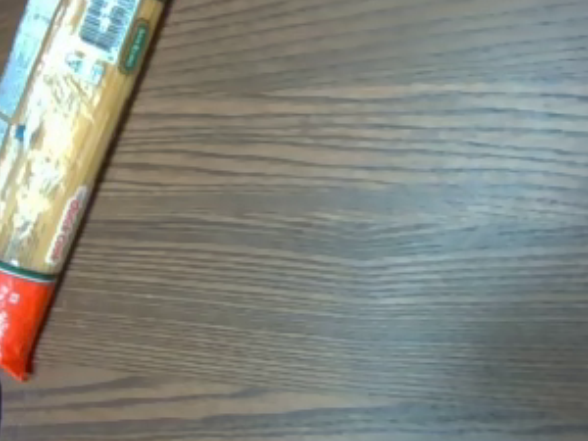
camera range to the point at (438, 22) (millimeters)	327
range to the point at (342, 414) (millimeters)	341
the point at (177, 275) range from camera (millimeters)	374
